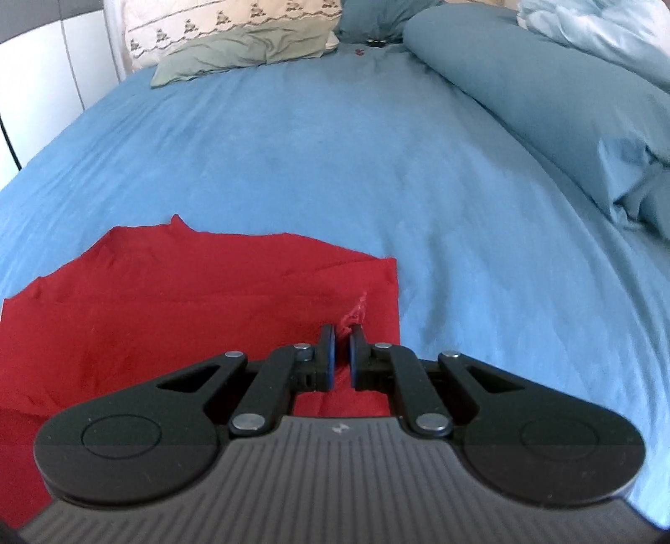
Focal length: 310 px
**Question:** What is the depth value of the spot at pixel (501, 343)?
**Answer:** I'd say 19.1cm.

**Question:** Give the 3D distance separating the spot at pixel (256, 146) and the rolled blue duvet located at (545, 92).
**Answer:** ~41.5cm

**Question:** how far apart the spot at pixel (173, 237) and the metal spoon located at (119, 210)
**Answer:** There isn't a metal spoon in this view.

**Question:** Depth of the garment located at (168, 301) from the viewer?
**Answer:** I'd say 20.2cm.

